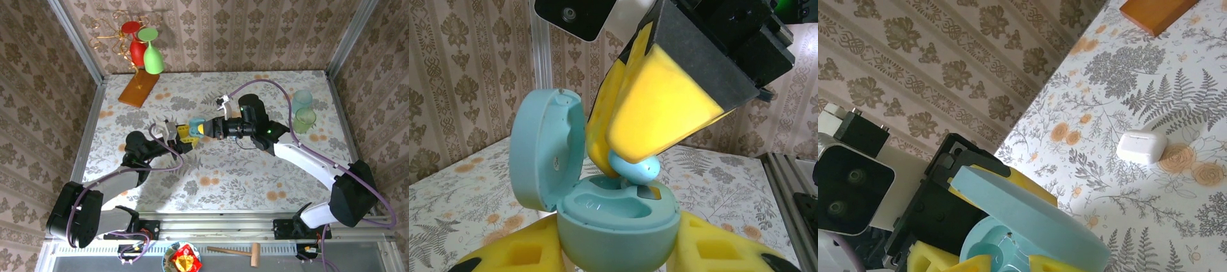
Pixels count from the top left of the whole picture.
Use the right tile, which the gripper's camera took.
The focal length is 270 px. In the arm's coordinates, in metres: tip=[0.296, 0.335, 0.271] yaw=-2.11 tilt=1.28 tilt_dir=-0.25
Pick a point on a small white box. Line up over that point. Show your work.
Small white box: pixel (1142, 147)
Going straight down, the gripper lands at: (1010, 268)
Offset right in the picture ~ 0.018 m
Offset up in the picture ~ 0.207 m
Picture right, in the arm's axes = (cos(yaw), sin(yaw)) = (cos(-2.11), sin(-2.11)) = (-0.513, -0.858)
Picture up, in the arm's axes = (-sin(yaw), cos(yaw)) = (0.858, -0.513)
Move = offset right * picture right + offset up * picture up = 0.018 * (-0.513, -0.858) + 0.207 * (0.858, -0.513) = (0.168, -0.122) m
New position = tip + move = (0.296, 0.335) + (0.168, -0.122) = (0.464, 0.213) m
Distance to move = sqrt(0.168**2 + (-0.122)**2) = 0.208 m
Already lined up (within 0.02 m)? 0.208 >= 0.02, so no
